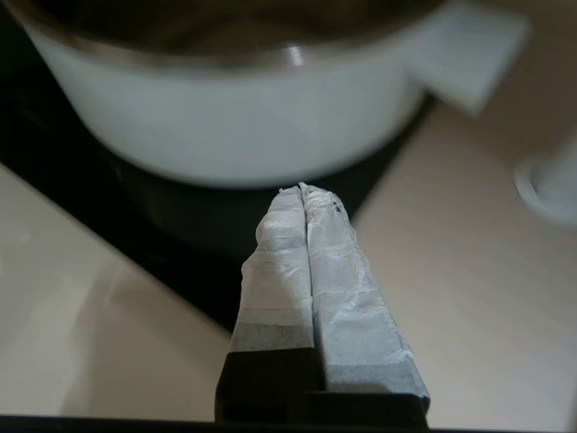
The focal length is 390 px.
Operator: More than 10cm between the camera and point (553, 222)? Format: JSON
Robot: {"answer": true}
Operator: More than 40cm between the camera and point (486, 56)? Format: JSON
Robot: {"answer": false}
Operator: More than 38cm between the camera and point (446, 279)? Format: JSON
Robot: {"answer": false}
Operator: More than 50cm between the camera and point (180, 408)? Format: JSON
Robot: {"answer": false}
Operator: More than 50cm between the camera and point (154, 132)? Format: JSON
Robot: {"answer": false}
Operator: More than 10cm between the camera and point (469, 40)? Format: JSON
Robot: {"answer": true}
